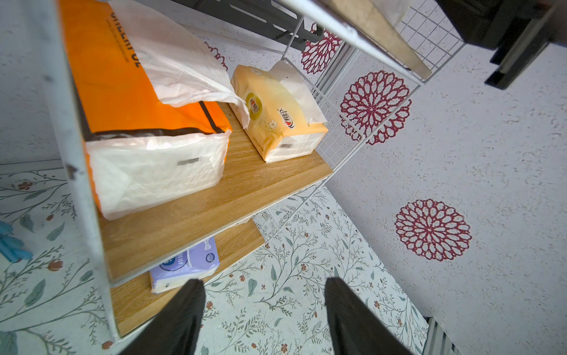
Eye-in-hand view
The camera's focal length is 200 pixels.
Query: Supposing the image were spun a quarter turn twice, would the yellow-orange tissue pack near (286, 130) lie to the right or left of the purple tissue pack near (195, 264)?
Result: left
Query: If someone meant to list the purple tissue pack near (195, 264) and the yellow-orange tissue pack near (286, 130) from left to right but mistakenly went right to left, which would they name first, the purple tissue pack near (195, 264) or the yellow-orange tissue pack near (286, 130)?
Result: the yellow-orange tissue pack
